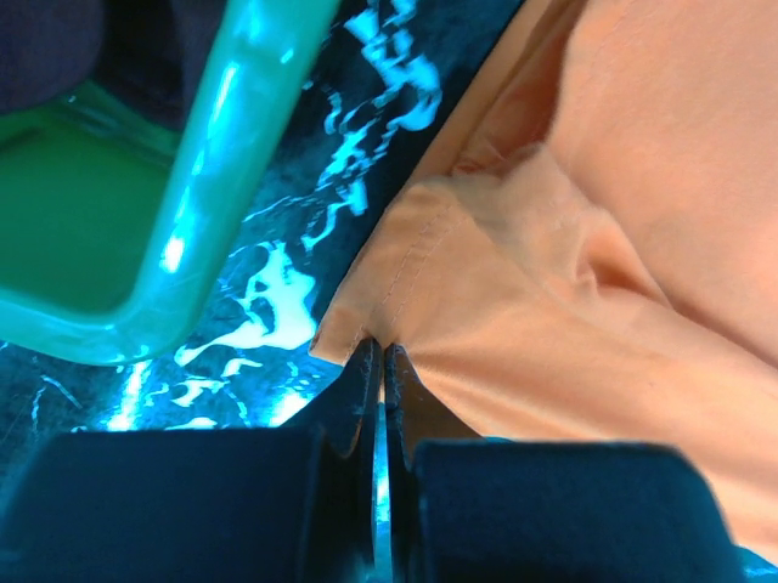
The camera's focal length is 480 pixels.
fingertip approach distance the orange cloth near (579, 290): 1 centimetre
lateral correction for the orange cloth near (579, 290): right
